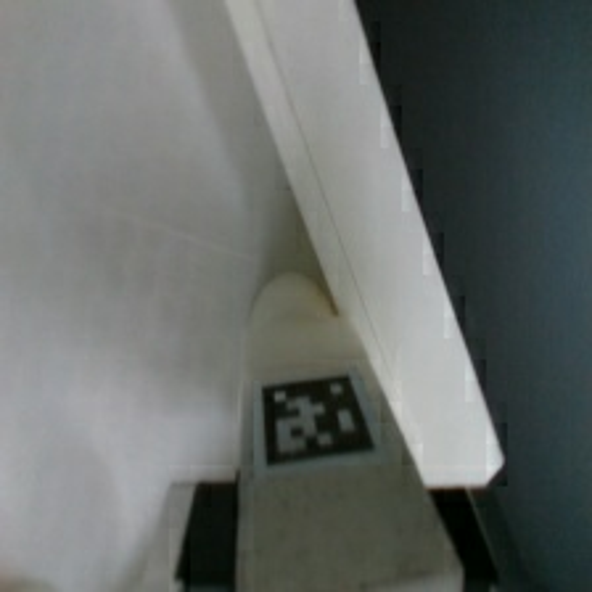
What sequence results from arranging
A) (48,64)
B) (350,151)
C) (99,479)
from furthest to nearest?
(99,479) > (48,64) > (350,151)

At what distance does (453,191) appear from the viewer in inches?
5.53

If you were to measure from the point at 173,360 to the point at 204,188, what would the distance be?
3.6 cm

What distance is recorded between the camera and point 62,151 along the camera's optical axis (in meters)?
0.132

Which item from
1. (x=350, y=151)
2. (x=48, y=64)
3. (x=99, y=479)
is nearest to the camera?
(x=350, y=151)

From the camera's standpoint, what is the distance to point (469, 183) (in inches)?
5.52

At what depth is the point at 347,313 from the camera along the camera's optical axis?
0.376 feet

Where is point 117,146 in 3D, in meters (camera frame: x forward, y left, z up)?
(0.133, 0.058, 0.026)

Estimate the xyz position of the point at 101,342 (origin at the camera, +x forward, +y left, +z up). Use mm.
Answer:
(142, 67, -10)

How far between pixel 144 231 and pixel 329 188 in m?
0.065

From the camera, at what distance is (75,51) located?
128mm

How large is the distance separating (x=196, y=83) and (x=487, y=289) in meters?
0.105

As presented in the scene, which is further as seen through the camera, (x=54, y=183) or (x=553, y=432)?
(x=553, y=432)

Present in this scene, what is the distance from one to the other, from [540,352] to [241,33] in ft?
0.399

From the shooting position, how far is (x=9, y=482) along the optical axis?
14.9cm

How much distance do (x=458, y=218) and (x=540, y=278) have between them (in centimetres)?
3.3

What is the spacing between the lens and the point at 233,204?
137mm

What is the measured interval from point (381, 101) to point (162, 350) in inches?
3.41

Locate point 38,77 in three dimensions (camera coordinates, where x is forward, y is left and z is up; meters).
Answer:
(0.129, 0.081, 0.037)

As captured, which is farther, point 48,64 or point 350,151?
point 48,64

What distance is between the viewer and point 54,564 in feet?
0.507

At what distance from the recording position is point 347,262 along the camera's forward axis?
112 millimetres

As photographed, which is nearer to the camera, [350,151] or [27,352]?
[350,151]
